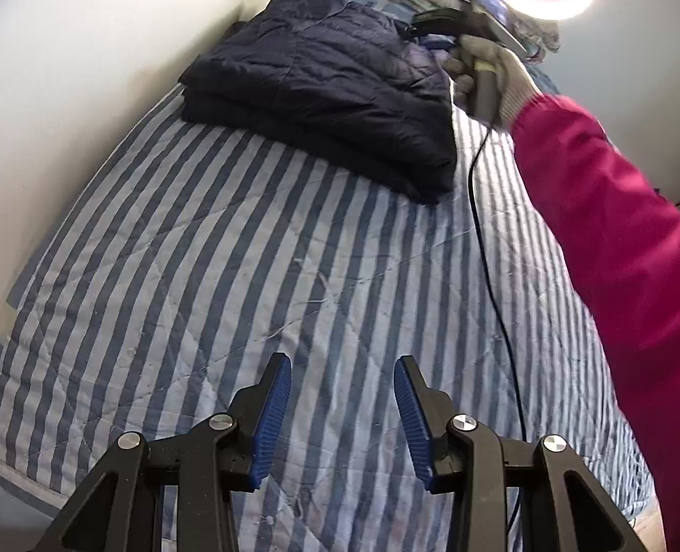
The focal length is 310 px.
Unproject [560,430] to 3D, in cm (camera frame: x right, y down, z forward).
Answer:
(25.5, 17.5, 26.6)

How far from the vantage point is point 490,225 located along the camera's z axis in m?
0.348

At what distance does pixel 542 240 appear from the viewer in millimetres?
374

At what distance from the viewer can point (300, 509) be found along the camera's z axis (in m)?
0.176

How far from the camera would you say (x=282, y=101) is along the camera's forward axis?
0.883 feet

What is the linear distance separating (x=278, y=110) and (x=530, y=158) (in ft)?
0.776

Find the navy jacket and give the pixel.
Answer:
[333,83]

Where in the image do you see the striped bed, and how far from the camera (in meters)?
[247,287], 0.233 meters

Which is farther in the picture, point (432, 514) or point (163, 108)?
point (163, 108)

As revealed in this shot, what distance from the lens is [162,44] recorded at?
0.222m

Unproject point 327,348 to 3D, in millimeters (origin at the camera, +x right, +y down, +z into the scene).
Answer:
(-9, 54, 232)

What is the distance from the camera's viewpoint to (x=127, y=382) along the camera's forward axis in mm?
177

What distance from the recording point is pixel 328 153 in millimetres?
302

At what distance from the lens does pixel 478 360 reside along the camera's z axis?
26.8cm

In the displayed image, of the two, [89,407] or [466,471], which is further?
[89,407]

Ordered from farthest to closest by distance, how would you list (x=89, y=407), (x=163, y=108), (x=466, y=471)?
(x=163, y=108) → (x=89, y=407) → (x=466, y=471)

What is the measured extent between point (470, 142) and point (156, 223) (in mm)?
412

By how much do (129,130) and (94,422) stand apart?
0.280 meters

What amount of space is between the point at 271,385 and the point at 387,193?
0.259 m
